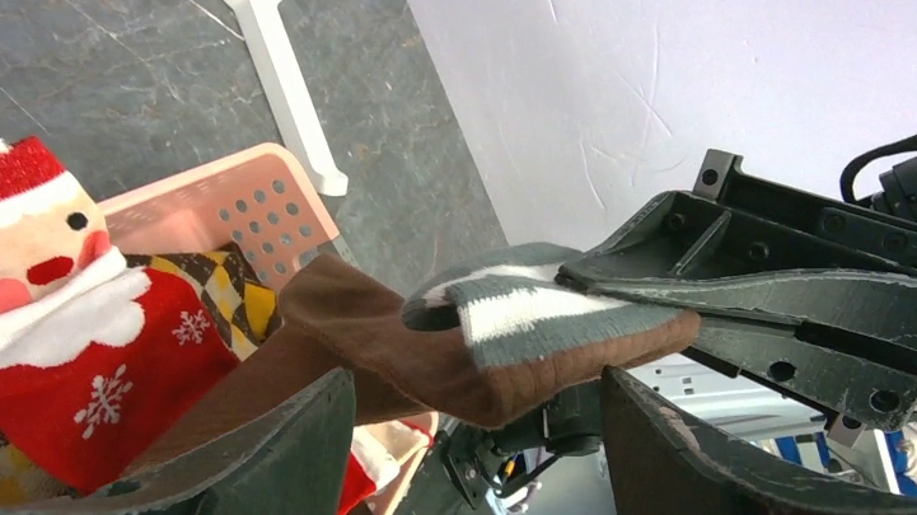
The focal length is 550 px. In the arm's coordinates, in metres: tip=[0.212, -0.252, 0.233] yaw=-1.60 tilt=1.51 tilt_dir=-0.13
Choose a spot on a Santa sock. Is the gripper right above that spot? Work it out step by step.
Santa sock: at (48, 293)
Spot straight below the gripper: (474, 375)
Error right in the image ~ -0.062 m
Error up in the image ~ 0.042 m
Image right, in the arm's axes = (cos(yaw), sin(yaw)) = (cos(-1.60), sin(-1.60)) = (-0.029, -1.000)
Image up, in the arm's axes = (-sin(yaw), cos(yaw)) = (1.000, -0.029)
Move = error right * image right + error up * image up = -0.062 * (-0.029, -1.000) + 0.042 * (1.000, -0.029) = (0.044, 0.061) m
Goal = tip + move = (0.212, -0.252) + (0.044, 0.061) = (0.256, -0.191) m
Distance to move = sqrt(0.044**2 + 0.061**2) = 0.075 m
Lined up (within 0.02 m)? 0.075 >= 0.02, so no
